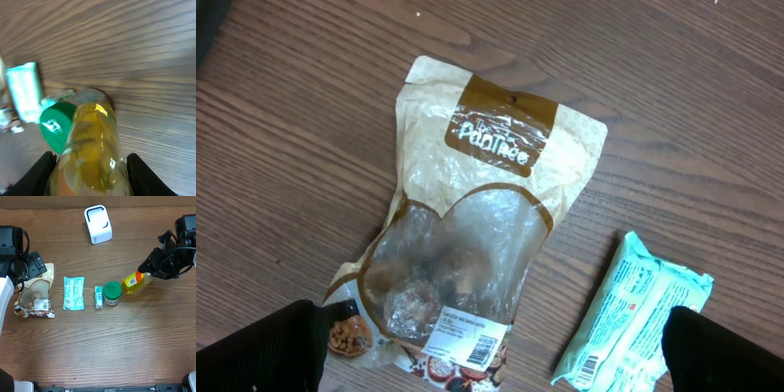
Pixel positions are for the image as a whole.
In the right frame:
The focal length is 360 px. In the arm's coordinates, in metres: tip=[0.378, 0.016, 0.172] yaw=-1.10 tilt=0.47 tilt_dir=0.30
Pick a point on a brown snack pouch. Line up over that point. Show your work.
Brown snack pouch: pixel (468, 207)
Going straight down, the gripper lands at: (471, 247)
Error right in the image ≈ -0.002 m
Error up in the image ≈ 0.028 m
Image right, in the arm's axes = (cos(yaw), sin(yaw)) = (cos(-1.10), sin(-1.10)) = (0.454, -0.891)
Image up, in the arm's axes = (-sin(yaw), cos(yaw)) = (0.891, 0.454)
Move = error right × image right + error up × image up = -0.002 × (0.454, -0.891) + 0.028 × (0.891, 0.454) = (0.024, 0.014) m
Goal = tip + move = (0.378, 0.016) + (0.024, 0.014) = (0.402, 0.030) m
Length of the move = √(0.024² + 0.014²) = 0.028 m
Lined up before moving (within 0.02 m)? 0.028 ≥ 0.02, so no
